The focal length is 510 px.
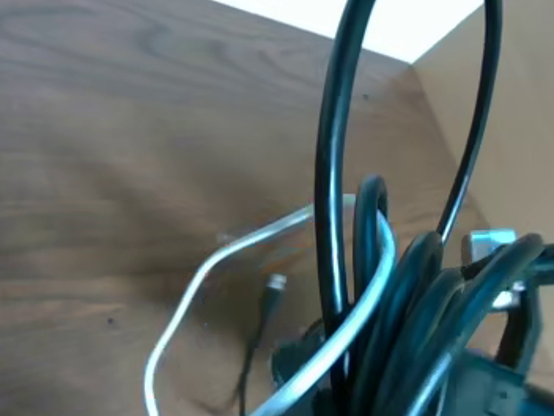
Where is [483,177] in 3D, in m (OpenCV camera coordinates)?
(0.355, -0.053, 0.837)

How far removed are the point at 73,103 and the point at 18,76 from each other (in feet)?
0.136

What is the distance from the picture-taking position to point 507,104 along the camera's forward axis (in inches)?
31.51

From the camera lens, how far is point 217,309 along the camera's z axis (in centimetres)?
44.4

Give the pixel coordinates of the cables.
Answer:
(400,320)

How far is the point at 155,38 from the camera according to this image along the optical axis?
550 mm

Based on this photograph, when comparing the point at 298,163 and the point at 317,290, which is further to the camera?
the point at 298,163

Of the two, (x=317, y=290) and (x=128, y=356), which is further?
(x=317, y=290)

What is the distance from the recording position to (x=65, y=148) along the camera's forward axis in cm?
43.1

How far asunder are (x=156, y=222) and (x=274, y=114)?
0.748 ft

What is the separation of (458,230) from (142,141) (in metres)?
0.502

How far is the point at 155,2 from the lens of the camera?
0.577m

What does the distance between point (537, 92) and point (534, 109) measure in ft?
0.089

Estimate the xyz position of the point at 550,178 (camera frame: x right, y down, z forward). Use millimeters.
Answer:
(431, -47, 754)

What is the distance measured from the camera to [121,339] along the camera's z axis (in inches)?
15.18

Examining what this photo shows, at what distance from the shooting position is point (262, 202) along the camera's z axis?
534 millimetres

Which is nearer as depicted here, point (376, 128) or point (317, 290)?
point (317, 290)

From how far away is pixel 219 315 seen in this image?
17.42 inches
